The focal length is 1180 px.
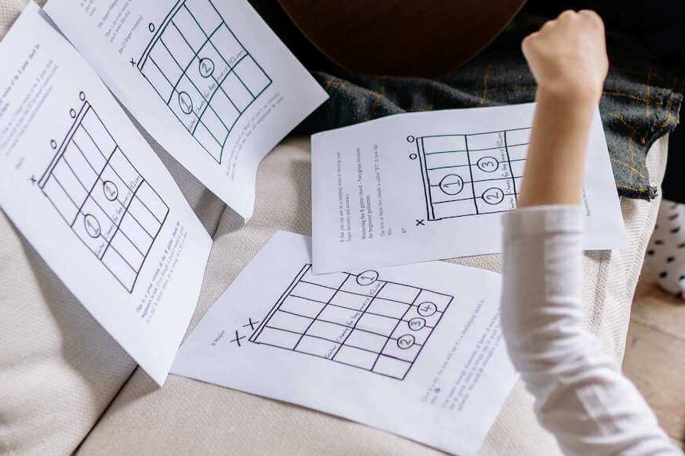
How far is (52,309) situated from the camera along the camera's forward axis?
3.44 feet

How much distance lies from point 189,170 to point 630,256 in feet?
1.50

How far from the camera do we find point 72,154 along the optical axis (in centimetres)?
108

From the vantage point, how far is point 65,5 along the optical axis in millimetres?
1140

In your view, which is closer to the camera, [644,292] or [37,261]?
[37,261]

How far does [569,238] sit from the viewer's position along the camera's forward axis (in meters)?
0.79

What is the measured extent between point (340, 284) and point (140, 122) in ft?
0.84

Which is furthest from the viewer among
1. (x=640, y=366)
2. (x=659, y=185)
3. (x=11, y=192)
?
(x=640, y=366)

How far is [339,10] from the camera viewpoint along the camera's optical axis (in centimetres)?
140

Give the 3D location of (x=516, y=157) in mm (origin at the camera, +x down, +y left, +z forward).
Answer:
(-76, -188, 1262)

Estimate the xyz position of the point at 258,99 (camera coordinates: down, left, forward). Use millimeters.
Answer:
(-145, 94, 1330)

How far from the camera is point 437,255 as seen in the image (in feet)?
3.85

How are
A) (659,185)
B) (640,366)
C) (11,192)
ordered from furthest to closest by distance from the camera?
(640,366)
(659,185)
(11,192)

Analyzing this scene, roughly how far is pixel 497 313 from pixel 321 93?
39 cm

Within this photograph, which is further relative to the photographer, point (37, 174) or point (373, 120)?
point (373, 120)

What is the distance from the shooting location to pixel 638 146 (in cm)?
129

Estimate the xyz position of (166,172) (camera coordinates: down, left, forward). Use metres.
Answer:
(-0.06, 0.18, 1.20)

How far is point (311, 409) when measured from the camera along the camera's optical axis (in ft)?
3.40

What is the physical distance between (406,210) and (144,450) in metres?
0.36

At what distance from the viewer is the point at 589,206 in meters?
1.19

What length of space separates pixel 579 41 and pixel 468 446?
0.35 m

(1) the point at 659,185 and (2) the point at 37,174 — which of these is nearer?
(2) the point at 37,174

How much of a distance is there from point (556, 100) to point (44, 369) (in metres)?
0.51
